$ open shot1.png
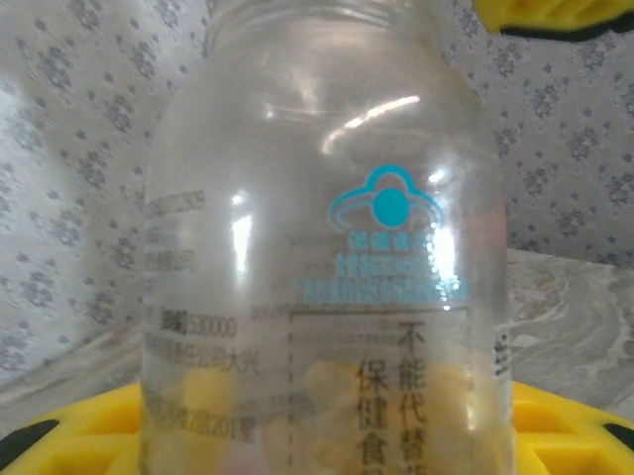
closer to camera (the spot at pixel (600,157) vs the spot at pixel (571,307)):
The spot at pixel (571,307)
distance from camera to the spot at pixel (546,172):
620mm
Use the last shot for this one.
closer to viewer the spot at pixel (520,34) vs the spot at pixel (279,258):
The spot at pixel (279,258)
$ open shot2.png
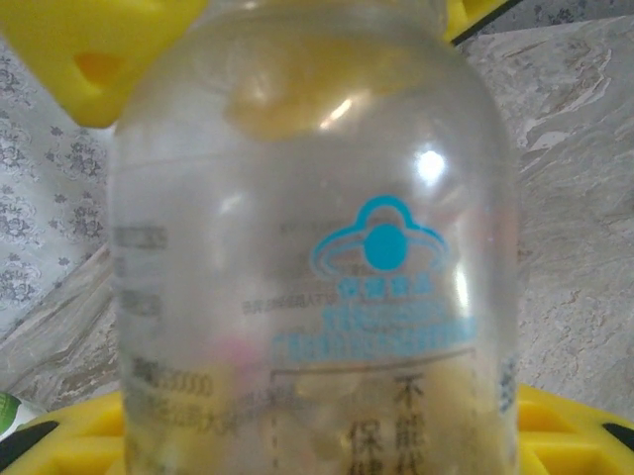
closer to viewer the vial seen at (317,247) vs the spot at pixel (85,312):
The vial seen at (317,247)
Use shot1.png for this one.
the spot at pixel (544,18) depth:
111mm
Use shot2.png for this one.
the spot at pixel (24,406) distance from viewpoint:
333mm
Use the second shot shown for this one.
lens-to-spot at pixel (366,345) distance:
50mm
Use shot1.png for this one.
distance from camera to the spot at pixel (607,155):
559mm
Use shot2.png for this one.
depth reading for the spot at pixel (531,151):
350mm
